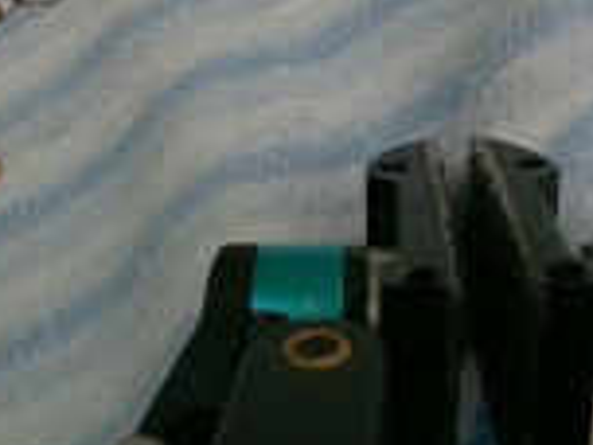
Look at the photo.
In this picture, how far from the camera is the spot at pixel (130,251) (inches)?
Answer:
5.3 inches
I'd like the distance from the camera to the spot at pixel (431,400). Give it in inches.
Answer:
3.1 inches
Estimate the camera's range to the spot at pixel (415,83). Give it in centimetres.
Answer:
13.4 centimetres
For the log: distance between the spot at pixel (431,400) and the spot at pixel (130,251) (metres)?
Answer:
0.068 metres
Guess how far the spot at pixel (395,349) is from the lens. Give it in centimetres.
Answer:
7.8 centimetres
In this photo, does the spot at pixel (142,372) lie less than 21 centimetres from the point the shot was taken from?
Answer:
yes
